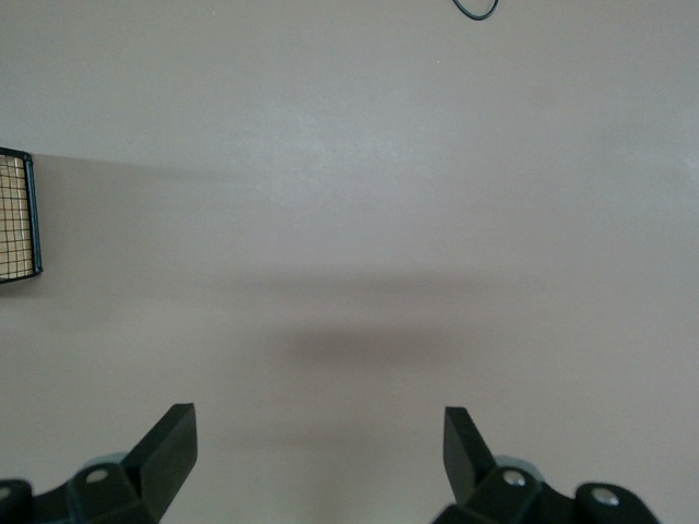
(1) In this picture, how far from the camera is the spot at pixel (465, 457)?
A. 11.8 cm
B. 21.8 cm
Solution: A.
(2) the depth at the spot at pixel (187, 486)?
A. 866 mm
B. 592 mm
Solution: B.
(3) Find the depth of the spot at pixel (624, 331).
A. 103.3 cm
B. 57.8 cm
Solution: B.
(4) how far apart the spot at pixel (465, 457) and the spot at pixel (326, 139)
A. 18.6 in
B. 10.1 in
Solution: A.
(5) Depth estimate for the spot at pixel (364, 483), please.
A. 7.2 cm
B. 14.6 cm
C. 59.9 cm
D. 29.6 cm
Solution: C.
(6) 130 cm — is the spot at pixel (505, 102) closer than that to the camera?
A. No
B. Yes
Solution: B.
